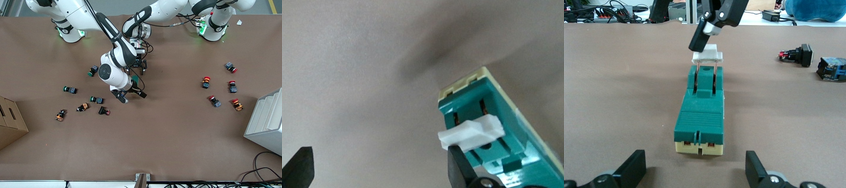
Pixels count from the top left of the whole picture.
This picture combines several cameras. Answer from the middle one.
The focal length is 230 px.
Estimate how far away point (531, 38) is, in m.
0.161
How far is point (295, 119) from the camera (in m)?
0.269
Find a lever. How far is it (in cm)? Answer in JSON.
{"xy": [469, 132], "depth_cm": 14.7}
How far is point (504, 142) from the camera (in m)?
0.155
